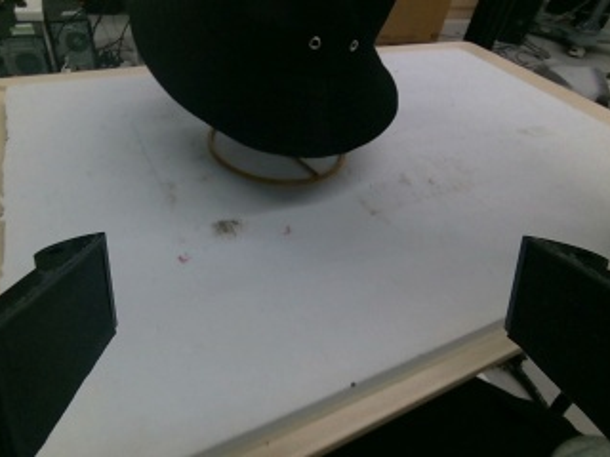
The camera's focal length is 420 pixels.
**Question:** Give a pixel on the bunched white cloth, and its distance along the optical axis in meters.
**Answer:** No bunched white cloth visible.

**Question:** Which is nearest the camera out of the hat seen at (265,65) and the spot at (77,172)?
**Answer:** The hat seen at (265,65).

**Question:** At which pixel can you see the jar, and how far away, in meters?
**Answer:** Not visible.

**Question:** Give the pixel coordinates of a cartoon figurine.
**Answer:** No cartoon figurine in view.

